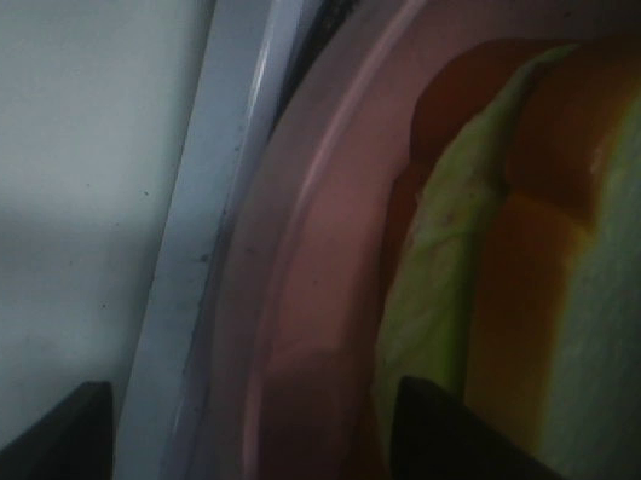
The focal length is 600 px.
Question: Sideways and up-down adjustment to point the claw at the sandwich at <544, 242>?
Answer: 6.6 cm right, 2.8 cm up.

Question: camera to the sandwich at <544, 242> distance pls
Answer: 13.7 cm.

